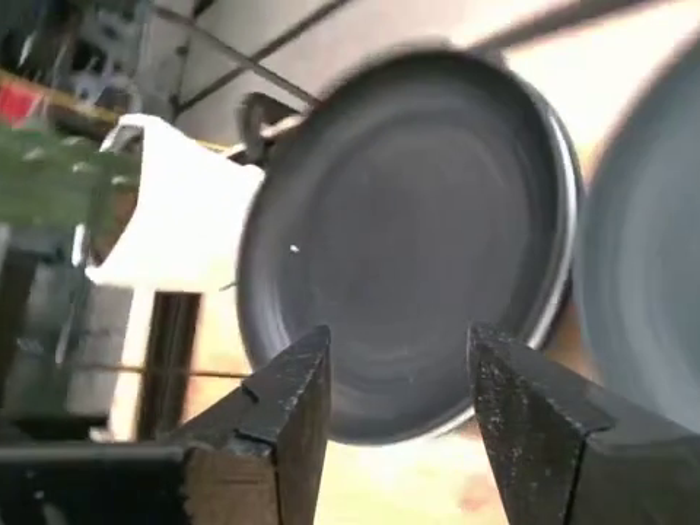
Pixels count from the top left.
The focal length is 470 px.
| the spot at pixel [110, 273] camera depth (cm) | 35.1 |
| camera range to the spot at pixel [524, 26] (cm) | 27.8 |
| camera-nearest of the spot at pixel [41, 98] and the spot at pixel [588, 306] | spot at pixel [588, 306] |
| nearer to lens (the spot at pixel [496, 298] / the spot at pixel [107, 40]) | spot at pixel [496, 298] |
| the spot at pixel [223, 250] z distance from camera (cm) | 38.9 |
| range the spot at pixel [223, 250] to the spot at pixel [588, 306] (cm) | 30.0 |
